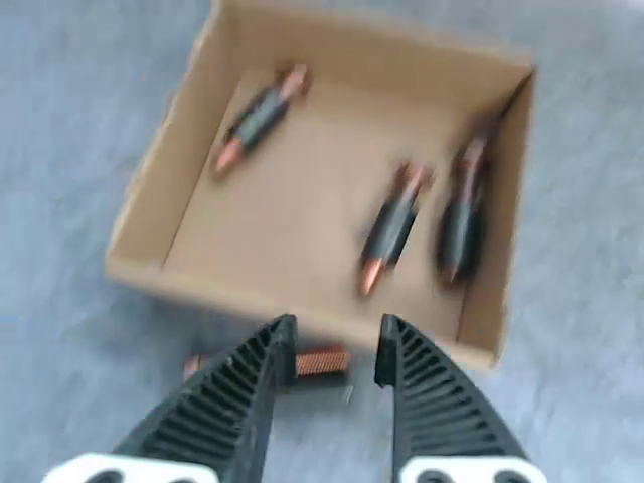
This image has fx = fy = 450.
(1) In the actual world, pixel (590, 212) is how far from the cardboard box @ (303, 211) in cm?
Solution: 15.3 centimeters.
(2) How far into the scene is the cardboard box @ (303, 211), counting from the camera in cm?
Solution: 23.8 centimeters.
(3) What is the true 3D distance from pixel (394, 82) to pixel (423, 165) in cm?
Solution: 4.8 centimeters.
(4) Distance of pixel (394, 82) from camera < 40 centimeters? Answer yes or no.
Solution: Yes.
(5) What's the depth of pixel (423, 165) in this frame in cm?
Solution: 24.8 centimeters.
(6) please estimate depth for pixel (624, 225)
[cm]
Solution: 24.1 centimeters.
